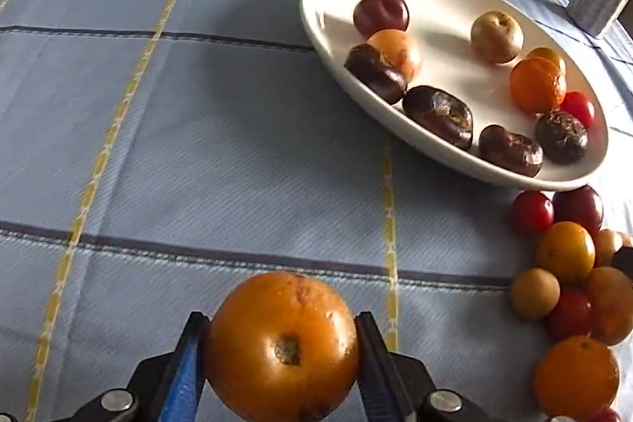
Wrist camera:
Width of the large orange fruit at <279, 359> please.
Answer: Best guess: 4.1 centimeters.
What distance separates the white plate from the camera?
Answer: Maybe 32.1 centimeters.
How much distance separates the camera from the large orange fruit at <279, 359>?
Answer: Maybe 9.8 centimeters.
